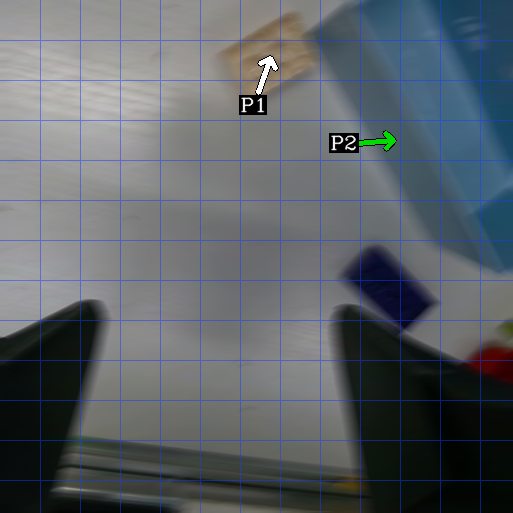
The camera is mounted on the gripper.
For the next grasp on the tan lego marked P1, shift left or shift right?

Right.

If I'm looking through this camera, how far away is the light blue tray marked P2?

Approx. 24.1 centimeters.

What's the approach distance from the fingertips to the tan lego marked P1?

Approx. 15.5 centimeters.

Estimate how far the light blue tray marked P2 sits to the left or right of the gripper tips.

Right by 9.8 centimeters.

